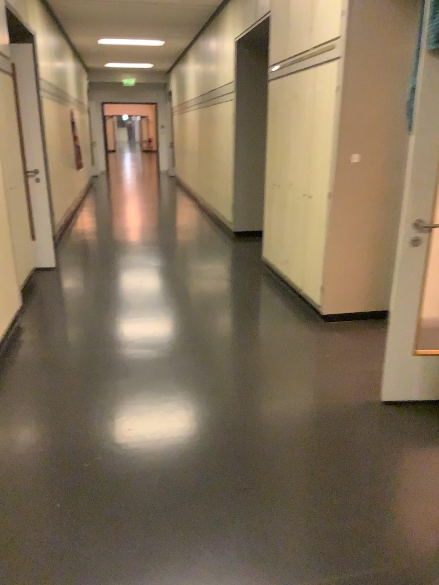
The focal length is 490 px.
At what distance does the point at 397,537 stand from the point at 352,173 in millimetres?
2370

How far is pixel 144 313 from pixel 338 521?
241 centimetres

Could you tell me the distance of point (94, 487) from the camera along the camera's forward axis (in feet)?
6.57

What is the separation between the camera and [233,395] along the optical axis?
2693mm

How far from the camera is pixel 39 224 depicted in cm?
460

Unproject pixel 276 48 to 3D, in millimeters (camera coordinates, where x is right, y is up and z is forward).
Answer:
(527, 2162, 4414)

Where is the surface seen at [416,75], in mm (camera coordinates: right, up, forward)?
(903, 963, 2223)

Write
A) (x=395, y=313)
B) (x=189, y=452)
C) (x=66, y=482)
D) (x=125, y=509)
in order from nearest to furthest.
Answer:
(x=125, y=509)
(x=66, y=482)
(x=189, y=452)
(x=395, y=313)

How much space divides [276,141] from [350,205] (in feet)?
4.58

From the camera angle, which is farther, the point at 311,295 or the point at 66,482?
the point at 311,295

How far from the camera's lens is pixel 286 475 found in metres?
2.07

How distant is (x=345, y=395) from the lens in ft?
8.80

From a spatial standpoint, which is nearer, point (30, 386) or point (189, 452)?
point (189, 452)

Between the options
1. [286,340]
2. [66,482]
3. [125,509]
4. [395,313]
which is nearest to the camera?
[125,509]

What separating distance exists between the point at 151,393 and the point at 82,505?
0.87 meters

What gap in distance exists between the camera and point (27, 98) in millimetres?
4273

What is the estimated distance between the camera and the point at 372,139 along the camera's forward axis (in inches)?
132

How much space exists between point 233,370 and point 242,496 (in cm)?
107

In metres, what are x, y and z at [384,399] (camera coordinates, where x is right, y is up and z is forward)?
(0.89, -0.61, 2.61)

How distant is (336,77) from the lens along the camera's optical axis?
3189 millimetres

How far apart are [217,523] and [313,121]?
2.87m

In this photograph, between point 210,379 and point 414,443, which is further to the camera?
point 210,379

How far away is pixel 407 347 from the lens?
2.54 meters
